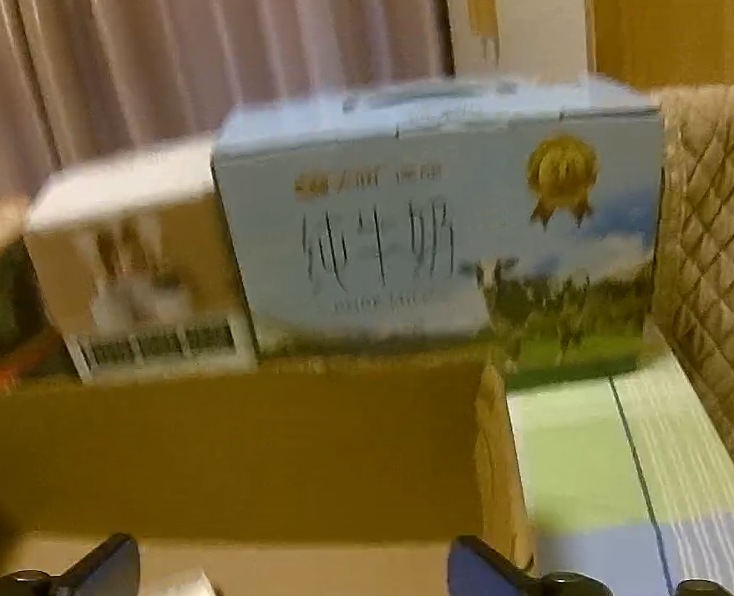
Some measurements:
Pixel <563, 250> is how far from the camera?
roughly 15.2 inches
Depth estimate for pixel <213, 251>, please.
roughly 14.7 inches
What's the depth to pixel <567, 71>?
roughly 21.3 inches
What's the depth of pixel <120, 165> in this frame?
roughly 16.4 inches
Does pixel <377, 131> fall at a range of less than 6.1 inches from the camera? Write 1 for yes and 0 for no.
0
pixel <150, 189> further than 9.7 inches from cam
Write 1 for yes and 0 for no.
1
